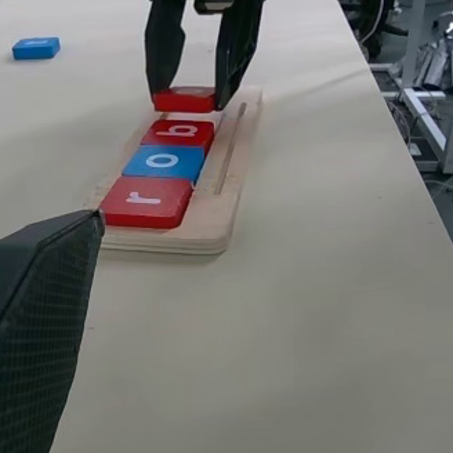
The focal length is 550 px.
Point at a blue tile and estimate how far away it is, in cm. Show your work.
Pixel: (152, 160)
Opposite edges: (130, 159), (201, 165)
Size in pixels = sqrt((201 - 130)^2 + (165 - 159)^2) = 71 px
Physical size ≈ 3.2 cm
Depth = focal length * physical size / size in pixels = 550 * 3.2 / 71 = 24.8 cm
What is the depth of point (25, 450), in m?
0.067
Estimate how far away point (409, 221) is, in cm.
21.4
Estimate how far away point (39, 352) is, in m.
0.071
